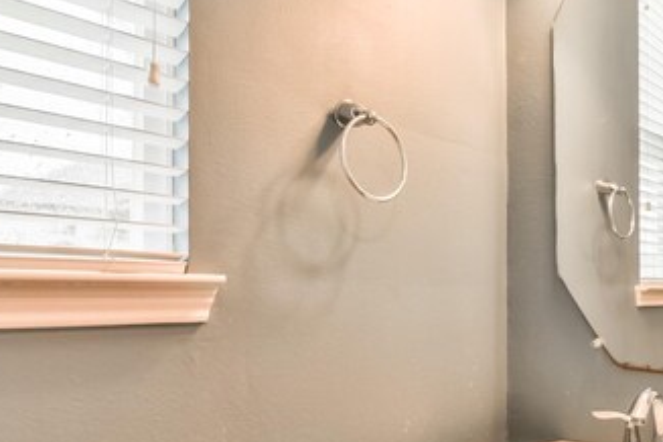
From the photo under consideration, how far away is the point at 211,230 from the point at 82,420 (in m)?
0.31

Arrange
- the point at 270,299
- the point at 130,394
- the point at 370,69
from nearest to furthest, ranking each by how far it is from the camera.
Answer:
the point at 130,394 < the point at 270,299 < the point at 370,69

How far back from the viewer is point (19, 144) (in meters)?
0.73

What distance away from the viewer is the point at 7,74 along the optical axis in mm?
731

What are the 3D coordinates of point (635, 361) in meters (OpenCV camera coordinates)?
(0.58, 0.27, 1.03)

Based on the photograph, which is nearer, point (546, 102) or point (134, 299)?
point (134, 299)

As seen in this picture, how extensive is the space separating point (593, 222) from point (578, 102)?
254mm

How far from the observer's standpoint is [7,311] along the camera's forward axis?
676mm

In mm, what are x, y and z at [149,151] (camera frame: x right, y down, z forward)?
(-265, -97, 863)

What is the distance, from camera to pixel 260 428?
858 millimetres

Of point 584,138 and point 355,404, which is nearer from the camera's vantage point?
point 355,404

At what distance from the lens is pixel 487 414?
1.17 metres

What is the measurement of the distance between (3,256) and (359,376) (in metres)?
0.58

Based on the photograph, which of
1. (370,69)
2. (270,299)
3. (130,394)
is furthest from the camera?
(370,69)

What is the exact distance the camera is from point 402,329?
1.05 meters

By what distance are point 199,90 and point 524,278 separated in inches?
30.8

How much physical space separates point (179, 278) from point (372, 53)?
21.8 inches

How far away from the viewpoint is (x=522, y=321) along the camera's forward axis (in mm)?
1217

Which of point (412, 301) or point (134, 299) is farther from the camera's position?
point (412, 301)

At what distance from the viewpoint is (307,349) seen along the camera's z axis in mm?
922

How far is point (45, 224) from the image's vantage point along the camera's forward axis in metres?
0.76

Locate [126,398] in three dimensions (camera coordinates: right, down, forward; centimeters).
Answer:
(-27, 24, 75)

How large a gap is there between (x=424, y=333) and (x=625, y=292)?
1.32 ft
